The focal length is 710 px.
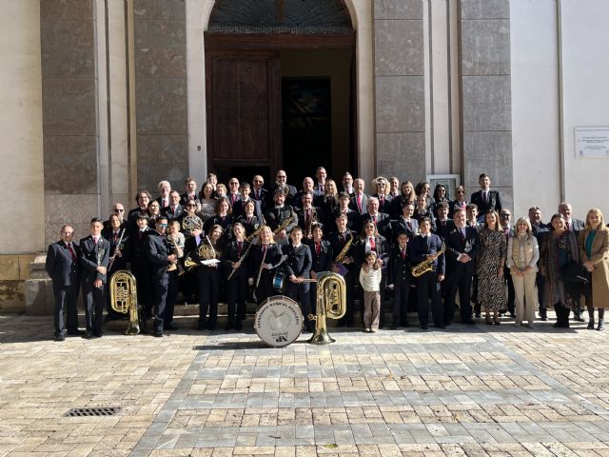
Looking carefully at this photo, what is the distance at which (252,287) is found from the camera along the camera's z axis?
10.7 metres

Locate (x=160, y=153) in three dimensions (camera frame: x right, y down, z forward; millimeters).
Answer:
(-2599, -1347, 12828)

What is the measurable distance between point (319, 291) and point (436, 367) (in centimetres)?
215

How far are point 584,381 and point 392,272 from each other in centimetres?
383

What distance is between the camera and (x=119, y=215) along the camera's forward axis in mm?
11016

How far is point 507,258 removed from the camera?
35.5 ft

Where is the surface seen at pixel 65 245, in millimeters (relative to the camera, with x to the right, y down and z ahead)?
(-3550, 247, 10555)

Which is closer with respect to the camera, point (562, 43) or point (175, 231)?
point (175, 231)

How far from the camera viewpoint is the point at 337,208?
36.7 feet

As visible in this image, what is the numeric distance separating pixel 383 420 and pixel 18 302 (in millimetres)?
8777

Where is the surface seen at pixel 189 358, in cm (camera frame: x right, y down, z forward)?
(-141, 159, 873)

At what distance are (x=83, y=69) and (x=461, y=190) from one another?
698 centimetres

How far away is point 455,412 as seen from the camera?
6340 mm

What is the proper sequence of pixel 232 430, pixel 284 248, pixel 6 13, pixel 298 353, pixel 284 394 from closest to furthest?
pixel 232 430
pixel 284 394
pixel 298 353
pixel 284 248
pixel 6 13

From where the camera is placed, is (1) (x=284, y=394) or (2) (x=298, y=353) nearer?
(1) (x=284, y=394)

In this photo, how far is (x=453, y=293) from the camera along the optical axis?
10820 mm

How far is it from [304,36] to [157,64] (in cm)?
280

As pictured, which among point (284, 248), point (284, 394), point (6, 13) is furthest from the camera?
point (6, 13)

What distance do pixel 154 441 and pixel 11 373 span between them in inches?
126

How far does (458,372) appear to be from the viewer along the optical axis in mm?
7824

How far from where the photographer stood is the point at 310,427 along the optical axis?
5992 millimetres

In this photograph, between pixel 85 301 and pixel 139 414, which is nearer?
pixel 139 414

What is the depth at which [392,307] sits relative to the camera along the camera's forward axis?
11.4 m
